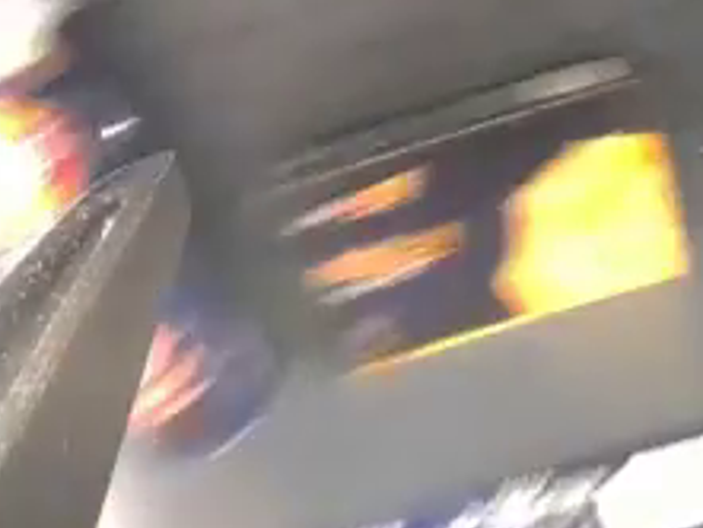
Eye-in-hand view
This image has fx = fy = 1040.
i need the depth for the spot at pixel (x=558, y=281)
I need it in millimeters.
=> Approximately 453 millimeters.
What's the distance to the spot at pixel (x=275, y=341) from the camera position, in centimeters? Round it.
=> Approximately 46 centimeters.
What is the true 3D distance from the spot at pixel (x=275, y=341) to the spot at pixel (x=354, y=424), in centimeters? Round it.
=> Approximately 5 centimeters.
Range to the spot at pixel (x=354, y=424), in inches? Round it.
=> Approximately 18 inches.
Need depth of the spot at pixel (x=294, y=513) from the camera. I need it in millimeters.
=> Approximately 422 millimeters.
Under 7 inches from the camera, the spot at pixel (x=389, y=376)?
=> Nope.
